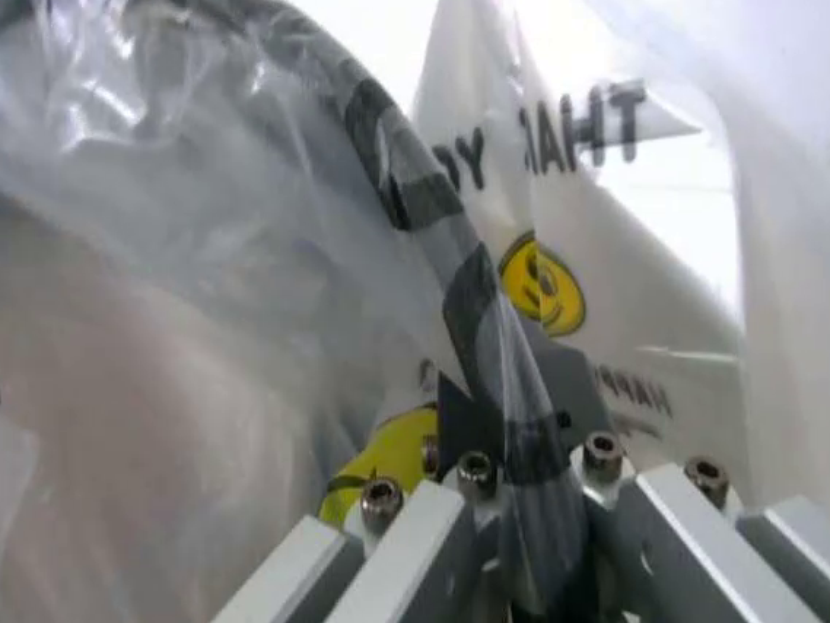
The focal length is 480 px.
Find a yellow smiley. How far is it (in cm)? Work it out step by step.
Position in the image: (540, 286)
Opposite edges: (507, 253), (579, 325)
Size in the image = √((579 - 507)² + (325 - 253)²) = 102 px
Actual size ≈ 7.9 cm
Depth = focal length · actual size / size in the image = 480 · 7.9 / 102 = 37.2 cm
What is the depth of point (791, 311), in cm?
29.9
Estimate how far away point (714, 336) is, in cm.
24.7
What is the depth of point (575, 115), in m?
0.278
